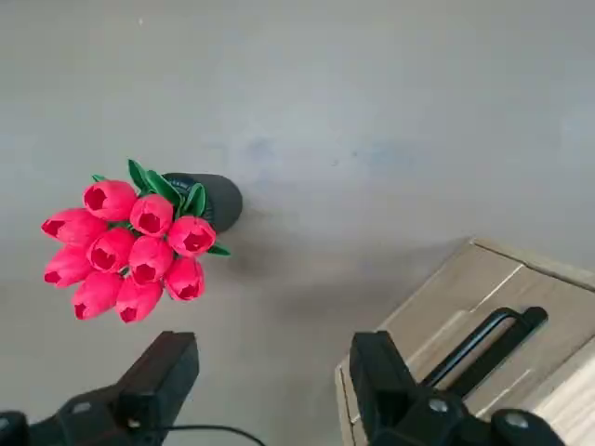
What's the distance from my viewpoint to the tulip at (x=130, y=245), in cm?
Roughly 29.7 cm.
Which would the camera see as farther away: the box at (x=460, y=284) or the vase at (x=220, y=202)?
That's the box.
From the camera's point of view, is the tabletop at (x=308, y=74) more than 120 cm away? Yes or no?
No
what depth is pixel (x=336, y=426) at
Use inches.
It's 25.8 in away.
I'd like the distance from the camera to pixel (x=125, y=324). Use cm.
Pixel (x=125, y=324) sits about 63.9 cm away.
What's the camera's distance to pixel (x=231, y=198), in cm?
That's 52.3 cm.
